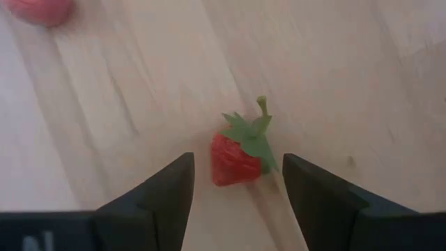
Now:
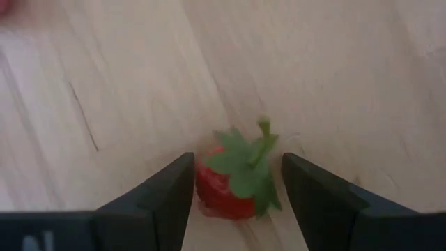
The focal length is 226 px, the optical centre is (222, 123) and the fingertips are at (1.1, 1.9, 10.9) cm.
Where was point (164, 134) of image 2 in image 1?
[191, 121]
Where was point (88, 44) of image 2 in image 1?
[129, 47]
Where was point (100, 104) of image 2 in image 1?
[139, 97]
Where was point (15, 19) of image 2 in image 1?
[71, 27]
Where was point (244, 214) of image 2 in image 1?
[251, 177]
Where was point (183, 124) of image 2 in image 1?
[207, 113]
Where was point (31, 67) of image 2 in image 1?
[82, 66]
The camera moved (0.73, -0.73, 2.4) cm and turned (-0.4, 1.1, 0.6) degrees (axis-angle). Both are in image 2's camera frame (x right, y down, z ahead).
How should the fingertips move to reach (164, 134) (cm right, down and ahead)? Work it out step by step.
In image 1: (191, 121)
Lens distortion: small
Corrected for the turn = (191, 121) rotated by (0.4, -1.1, -0.6) degrees = (187, 120)
Disparity in x = 187 - 164 = 23 px
Pixels from centre = 187 - 222 = -35 px
Depth = (focal length * move right - pixels from centre * move ahead) / disparity = (226 * 0.73 - (-35) * 2.4) / 23 = (164.98 - (-84)) / 23 = 248.98 / 23 = 10.8 cm
Right of the camera = (x - centre x) * depth / focal length = (164 - 222) * 10.8 / 226 = -2.8 cm
Down from the camera = (y - centre y) * depth / focal length = (134 - 123) * 10.8 / 226 = 0.5 cm
From the fingertips = (right, down, depth) - fingertips = (-2.8, 0.5, 10.8) - (1.1, 1.9, 10.9) = (-3.9, -1.4, -0.1) cm
If I closed now, would that point be between the fingertips? maybe
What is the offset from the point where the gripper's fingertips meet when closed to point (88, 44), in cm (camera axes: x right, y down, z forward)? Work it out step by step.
In image 1: (129, 47)
Lens distortion: small
Corrected for the turn = (129, 47) rotated by (0.4, -1.1, -0.6) degrees = (123, 46)
Disparity in x = 123 - 88 = 35 px
Pixels from centre = 123 - 222 = -99 px
Depth = (focal length * move right - pixels from centre * move ahead) / disparity = (226 * 0.73 - (-99) * 2.4) / 35 = (164.98 - (-237.6)) / 35 = 402.58 / 35 = 11.5 cm
Right of the camera = (x - centre x) * depth / focal length = (88 - 222) * 11.5 / 226 = -6.8 cm
Down from the camera = (y - centre y) * depth / focal length = (44 - 123) * 11.5 / 226 = -4.0 cm
From the fingertips = (right, down, depth) - fingertips = (-6.8, -4.0, 11.5) - (1.1, 1.9, 10.9) = (-7.9, -5.9, 0.6) cm
If I closed now, would that point be between the fingertips? no
